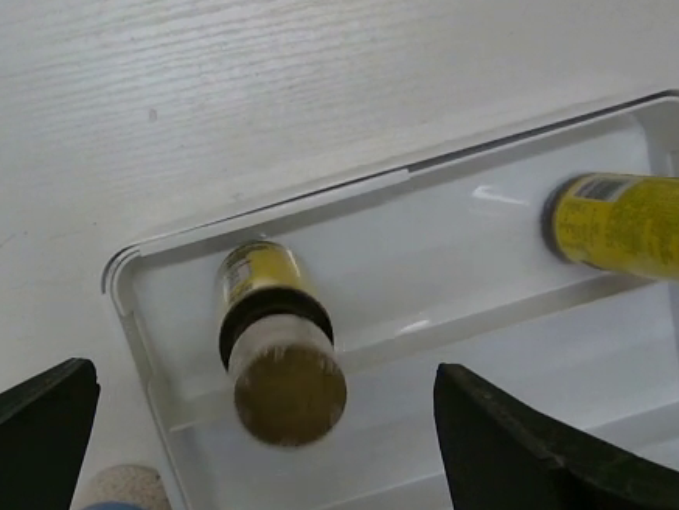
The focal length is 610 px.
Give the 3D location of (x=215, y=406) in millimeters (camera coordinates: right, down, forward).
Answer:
(-62, 76, 297)

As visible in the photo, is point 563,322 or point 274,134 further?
point 563,322

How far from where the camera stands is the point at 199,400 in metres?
0.295

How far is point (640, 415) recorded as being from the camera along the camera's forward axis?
0.335m

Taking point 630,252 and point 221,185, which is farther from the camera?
point 221,185

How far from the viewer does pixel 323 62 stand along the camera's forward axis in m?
0.293

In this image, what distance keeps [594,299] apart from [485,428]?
0.235 metres

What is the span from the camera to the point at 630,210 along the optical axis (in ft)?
0.808

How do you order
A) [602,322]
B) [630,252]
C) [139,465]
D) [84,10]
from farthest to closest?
[602,322]
[139,465]
[84,10]
[630,252]

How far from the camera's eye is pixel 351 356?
30.6 cm

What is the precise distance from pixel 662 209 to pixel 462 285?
0.332 feet

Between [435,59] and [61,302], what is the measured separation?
8.45 inches

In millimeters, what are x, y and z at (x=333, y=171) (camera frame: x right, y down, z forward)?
(-4, -40, 300)

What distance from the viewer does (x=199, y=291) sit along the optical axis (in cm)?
28.9

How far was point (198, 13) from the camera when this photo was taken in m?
0.282

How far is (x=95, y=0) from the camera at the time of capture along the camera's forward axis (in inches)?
10.82

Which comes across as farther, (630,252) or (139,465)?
(139,465)

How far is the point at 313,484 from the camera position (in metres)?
0.312

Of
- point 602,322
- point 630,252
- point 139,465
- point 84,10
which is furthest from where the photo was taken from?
point 602,322

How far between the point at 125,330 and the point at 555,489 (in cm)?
21.0

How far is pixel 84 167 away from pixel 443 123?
6.79 inches

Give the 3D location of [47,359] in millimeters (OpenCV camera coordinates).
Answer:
(-146, 52, 289)

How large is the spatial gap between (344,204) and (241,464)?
14.2 centimetres
